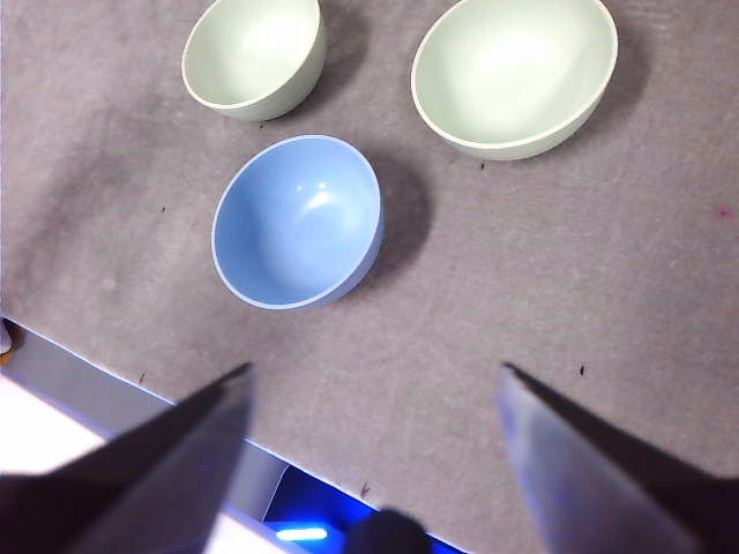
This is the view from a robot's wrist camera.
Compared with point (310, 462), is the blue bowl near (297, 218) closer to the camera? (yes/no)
No.
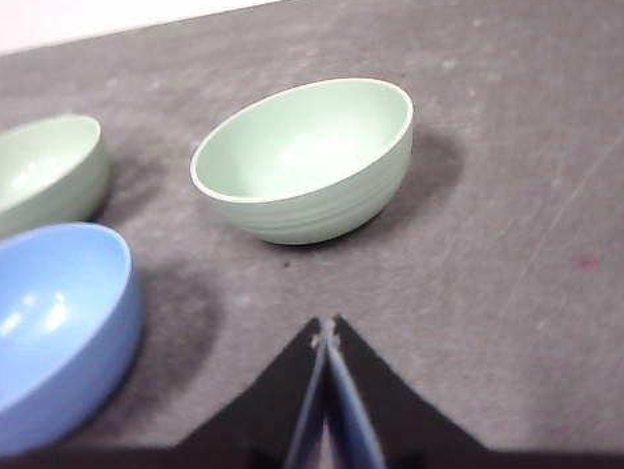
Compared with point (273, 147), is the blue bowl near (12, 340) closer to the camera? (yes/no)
Yes.
